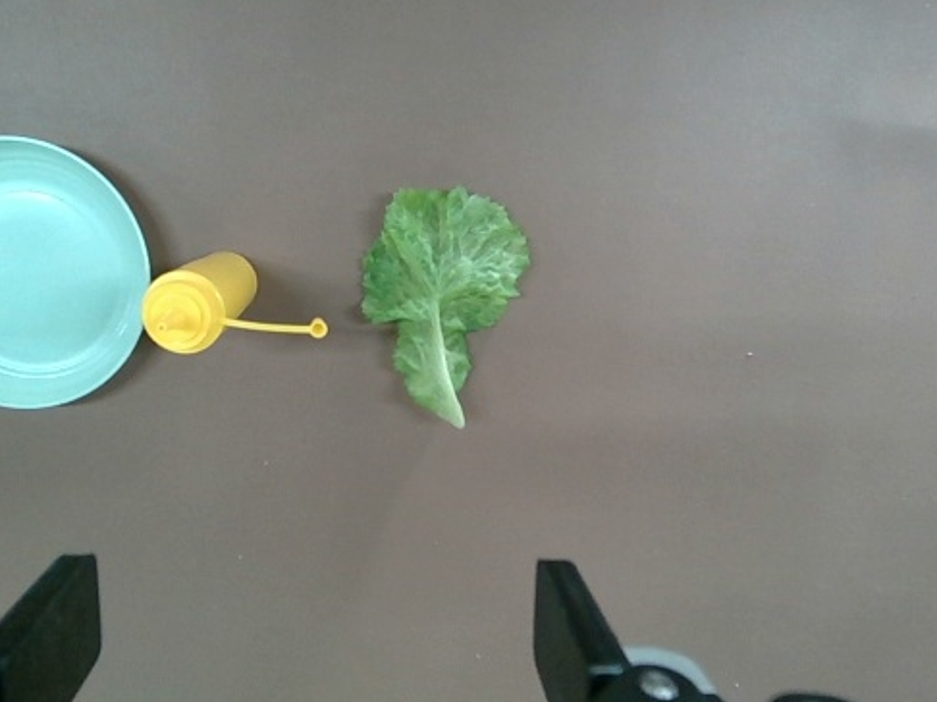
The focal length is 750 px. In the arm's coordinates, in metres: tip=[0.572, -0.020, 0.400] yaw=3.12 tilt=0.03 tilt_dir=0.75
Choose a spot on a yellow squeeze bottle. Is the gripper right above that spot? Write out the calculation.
Yellow squeeze bottle: at (199, 301)
Where the gripper would land: (366, 313)
Error right in the picture ≈ -0.089 m
Error up in the picture ≈ 0.028 m
Picture right, in the arm's axes = (cos(yaw), sin(yaw)) = (cos(3.12), sin(3.12)) = (-1.000, 0.022)
Picture up, in the arm's axes = (-sin(yaw), cos(yaw)) = (-0.022, -1.000)
Move = error right * picture right + error up * picture up = -0.089 * (-1.000, 0.022) + 0.028 * (-0.022, -1.000) = (0.088, -0.030) m
Goal = tip + move = (0.572, -0.020) + (0.088, -0.030) = (0.660, -0.050) m
Length of the move = sqrt(0.088^2 + (-0.030)^2) = 0.093 m
Lined up (within 0.02 m)? 0.093 >= 0.02, so no
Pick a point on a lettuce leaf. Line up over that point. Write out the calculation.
Lettuce leaf: at (448, 259)
Where the gripper would land: (366, 313)
Error right in the picture ≈ 0.060 m
Error up in the picture ≈ 0.040 m
Picture right, in the arm's axes = (cos(yaw), sin(yaw)) = (cos(3.12), sin(3.12)) = (-1.000, 0.022)
Picture up, in the arm's axes = (-sin(yaw), cos(yaw)) = (-0.022, -1.000)
Move = error right * picture right + error up * picture up = 0.060 * (-1.000, 0.022) + 0.040 * (-0.022, -1.000) = (-0.061, -0.039) m
Goal = tip + move = (0.572, -0.020) + (-0.061, -0.039) = (0.511, -0.059) m
Length of the move = sqrt((-0.061)^2 + (-0.039)^2) = 0.072 m
Lined up to begin with (within 0.02 m)? 0.072 >= 0.02, so no
